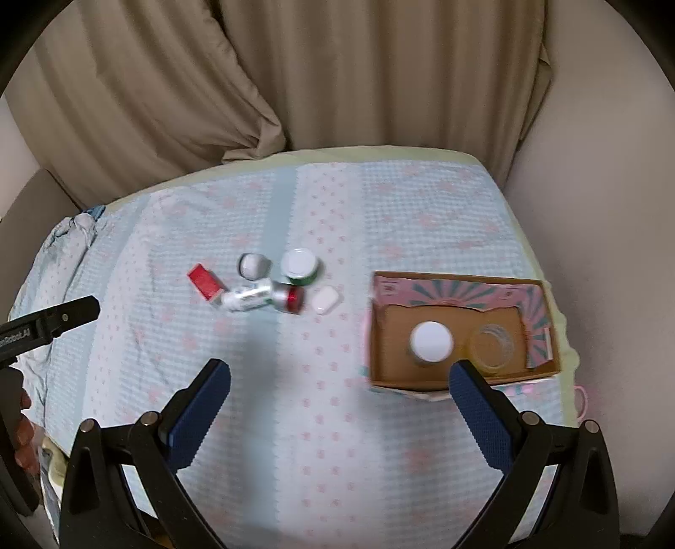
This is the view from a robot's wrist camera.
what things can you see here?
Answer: i can see a bed with a patterned sheet, beige curtains, an open cardboard box with a white round item and a clear yellowish ring-shaped item in it, a small red item, a silver and red cylinder, a few small white items, and a black gripper.
Straight-line distance, the cardboard box at column 394, row 355 to pixel column 231, row 342?
Answer: Around 30.2cm
Order pixel column 470, row 100 and pixel column 150, row 389 by distance to the camera: which is closest?
Answer: Pixel column 150, row 389
closer one? pixel column 546, row 219 / pixel column 453, row 494
Answer: Pixel column 453, row 494
Pixel column 541, row 296 or pixel column 231, row 342: which one is nearer the camera?
Answer: Pixel column 541, row 296
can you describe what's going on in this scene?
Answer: a two-fingered gripper is held over a bed with a pale blue and white patterned sheet. some small items are grouped together on the sheet, and off to the right there's an open cardboard box with round things in it. beige curtains hang behind the bed.
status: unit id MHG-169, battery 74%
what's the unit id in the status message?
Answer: it's MHG-169
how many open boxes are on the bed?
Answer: there's one open box on the bed.
